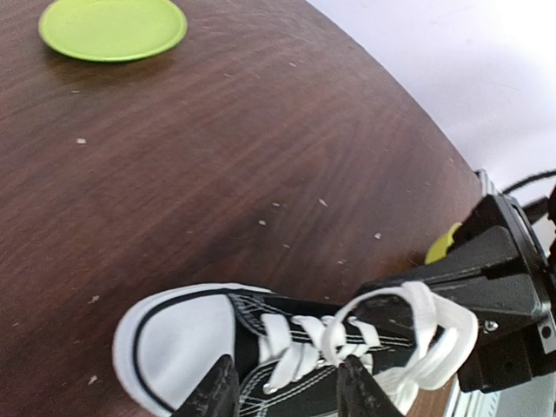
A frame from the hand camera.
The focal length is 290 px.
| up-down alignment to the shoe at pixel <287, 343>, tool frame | 1.1 inches down |
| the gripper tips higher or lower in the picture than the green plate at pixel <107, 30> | lower |
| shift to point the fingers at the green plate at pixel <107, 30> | 7.1 inches left and 6.6 inches up |
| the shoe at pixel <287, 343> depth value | 5.5 inches |
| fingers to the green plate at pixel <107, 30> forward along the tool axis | 8.1 inches |
